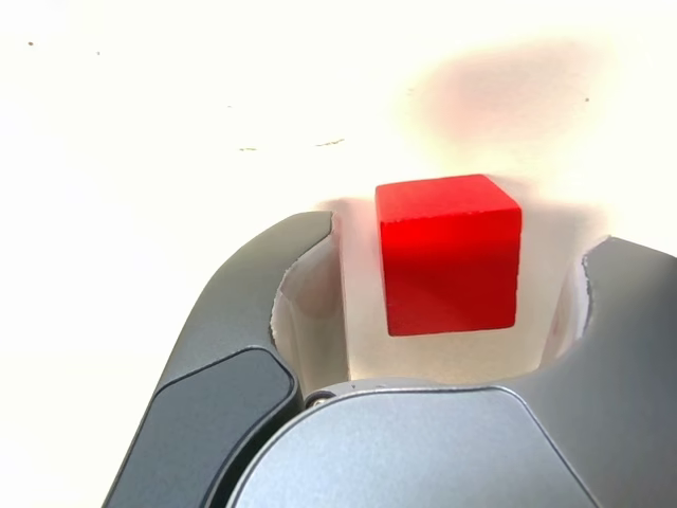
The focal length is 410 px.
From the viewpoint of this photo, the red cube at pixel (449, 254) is 12.1 cm away.
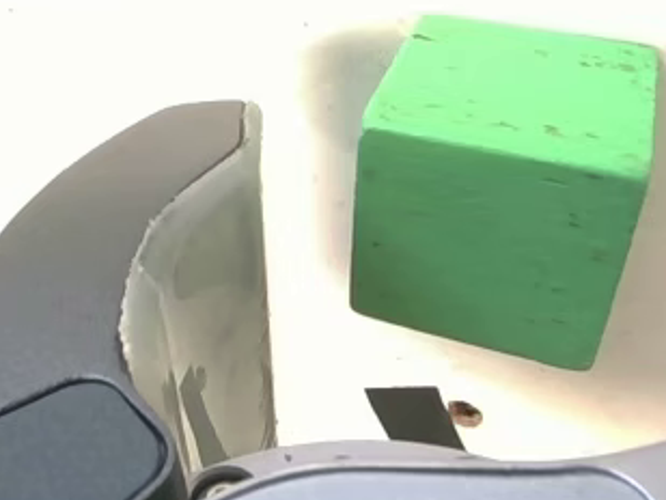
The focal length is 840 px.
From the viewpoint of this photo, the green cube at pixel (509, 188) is 12.2 cm away.
